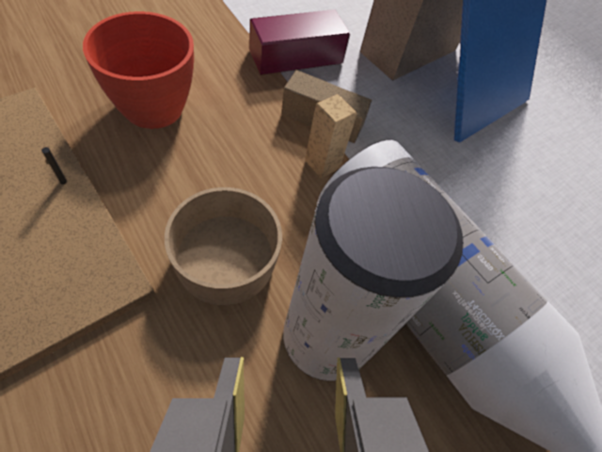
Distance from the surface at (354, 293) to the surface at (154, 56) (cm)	28cm
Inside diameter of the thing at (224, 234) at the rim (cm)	6cm
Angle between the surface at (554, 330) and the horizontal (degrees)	12 deg
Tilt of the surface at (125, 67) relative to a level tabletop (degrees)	74 deg
